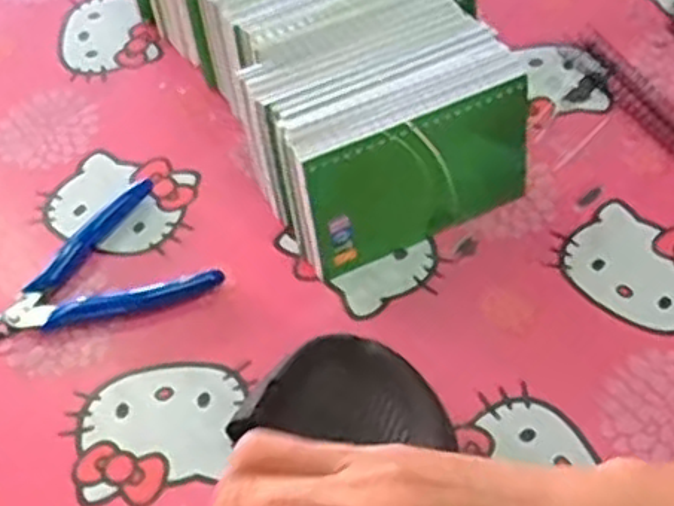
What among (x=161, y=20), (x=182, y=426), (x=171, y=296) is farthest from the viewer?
(x=161, y=20)

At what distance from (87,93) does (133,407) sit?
0.757ft

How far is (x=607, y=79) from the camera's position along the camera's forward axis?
55.5 cm

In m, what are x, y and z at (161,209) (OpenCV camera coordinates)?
(-0.102, -0.026, 0.500)

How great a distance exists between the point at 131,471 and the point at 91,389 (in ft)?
0.164

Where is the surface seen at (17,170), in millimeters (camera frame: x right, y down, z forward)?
(-194, -50, 516)

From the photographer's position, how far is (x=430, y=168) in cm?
46.1

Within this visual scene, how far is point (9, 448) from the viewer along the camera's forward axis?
1.357 ft

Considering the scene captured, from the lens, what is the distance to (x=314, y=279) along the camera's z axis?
470 millimetres

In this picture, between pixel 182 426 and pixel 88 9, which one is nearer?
pixel 182 426

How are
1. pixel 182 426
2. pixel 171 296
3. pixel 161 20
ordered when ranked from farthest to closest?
1. pixel 161 20
2. pixel 171 296
3. pixel 182 426

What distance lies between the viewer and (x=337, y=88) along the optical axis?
0.451 m

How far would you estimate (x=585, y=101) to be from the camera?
54.7cm

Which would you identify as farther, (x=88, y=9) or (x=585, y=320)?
(x=88, y=9)

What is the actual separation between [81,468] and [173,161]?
195 mm

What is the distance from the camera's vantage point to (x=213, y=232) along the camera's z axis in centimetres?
48.7

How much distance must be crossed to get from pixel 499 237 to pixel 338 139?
0.379ft

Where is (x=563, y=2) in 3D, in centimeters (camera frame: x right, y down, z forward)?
(15.4, -17.2, 60.0)

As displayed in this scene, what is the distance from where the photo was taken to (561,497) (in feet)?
0.836

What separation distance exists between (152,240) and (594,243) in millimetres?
246

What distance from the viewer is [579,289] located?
47.0 centimetres

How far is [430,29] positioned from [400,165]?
0.276ft
